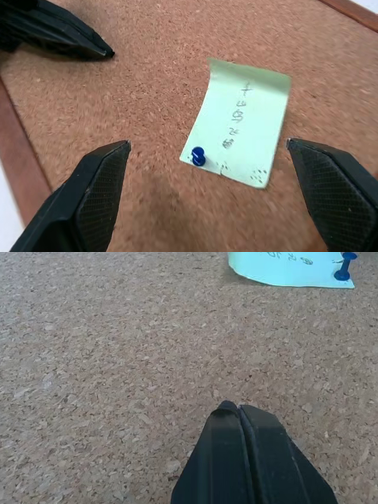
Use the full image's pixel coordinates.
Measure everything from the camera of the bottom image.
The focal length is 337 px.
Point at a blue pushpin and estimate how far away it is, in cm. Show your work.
Pixel: (345, 265)
Edge pixels: (340, 280), (350, 252)
Size in pixels = √((350 − 340)² + (280 − 252)²) = 30 px
Physical size ≈ 1.4 cm
Distance from the camera = focal length × physical size / size in pixels = 337 × 1.4 / 30 = 15.7 cm
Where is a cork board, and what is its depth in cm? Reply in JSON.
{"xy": [67, 394], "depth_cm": 11.7}
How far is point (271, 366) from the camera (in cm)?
12.7
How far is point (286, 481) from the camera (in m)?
0.064
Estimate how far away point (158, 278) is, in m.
0.167
